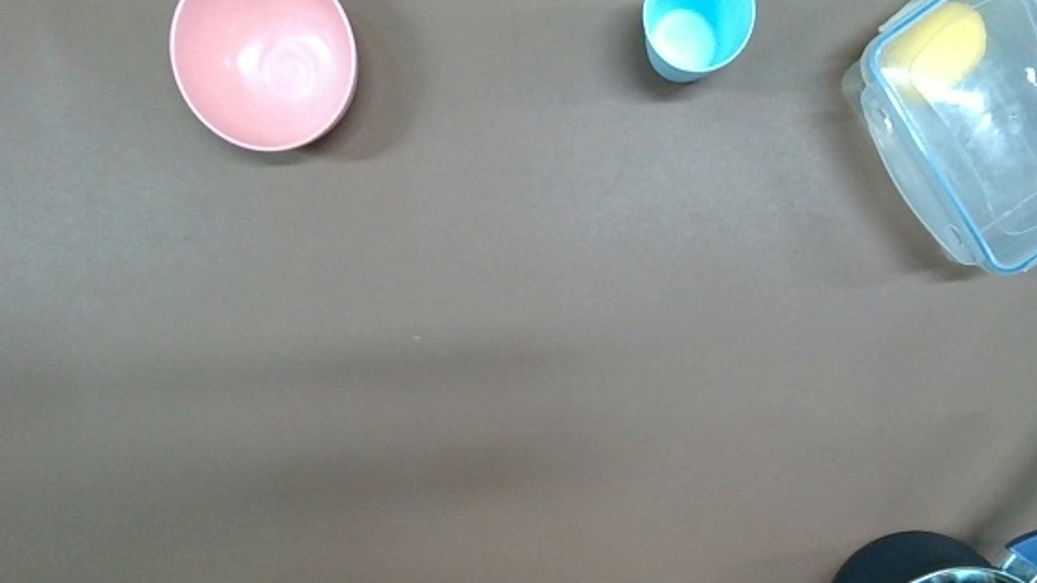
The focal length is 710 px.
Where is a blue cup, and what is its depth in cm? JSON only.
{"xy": [699, 2], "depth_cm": 54.6}
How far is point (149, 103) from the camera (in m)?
0.569
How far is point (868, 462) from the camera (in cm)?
62.6
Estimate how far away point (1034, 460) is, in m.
0.626
